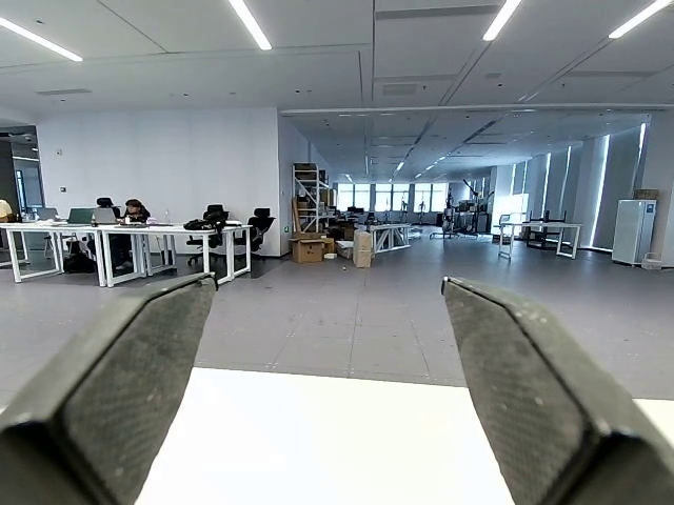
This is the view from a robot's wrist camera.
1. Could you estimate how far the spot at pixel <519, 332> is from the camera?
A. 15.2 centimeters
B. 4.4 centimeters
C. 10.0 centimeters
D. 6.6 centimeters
D
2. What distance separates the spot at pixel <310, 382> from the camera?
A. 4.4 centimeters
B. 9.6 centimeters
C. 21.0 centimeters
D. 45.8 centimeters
D
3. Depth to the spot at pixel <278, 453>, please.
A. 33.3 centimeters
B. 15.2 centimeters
A
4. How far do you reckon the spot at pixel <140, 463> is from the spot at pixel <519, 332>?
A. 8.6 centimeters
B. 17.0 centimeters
A
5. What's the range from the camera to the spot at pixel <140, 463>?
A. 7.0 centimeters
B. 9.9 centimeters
A
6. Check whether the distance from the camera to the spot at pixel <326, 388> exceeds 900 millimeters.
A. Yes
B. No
B
